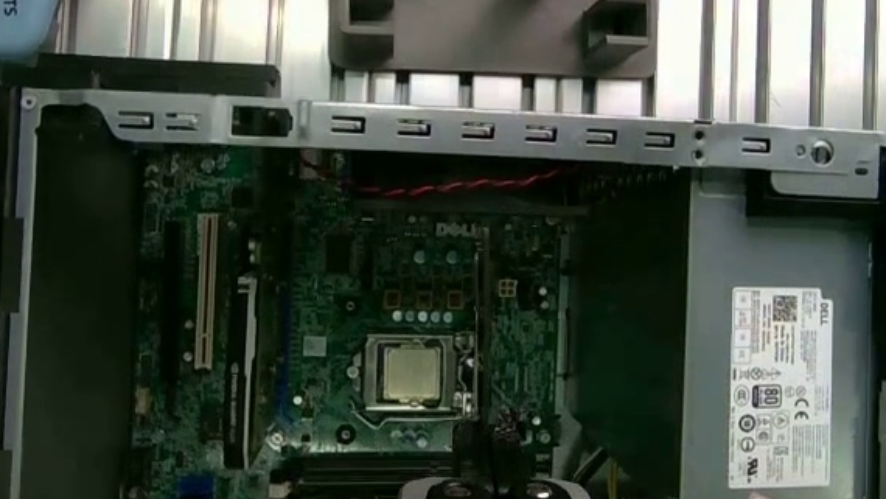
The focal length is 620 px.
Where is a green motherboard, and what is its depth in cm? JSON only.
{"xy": [319, 321], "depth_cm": 35.8}
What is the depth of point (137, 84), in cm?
22.6
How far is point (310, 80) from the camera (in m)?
0.371
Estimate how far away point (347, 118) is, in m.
0.206
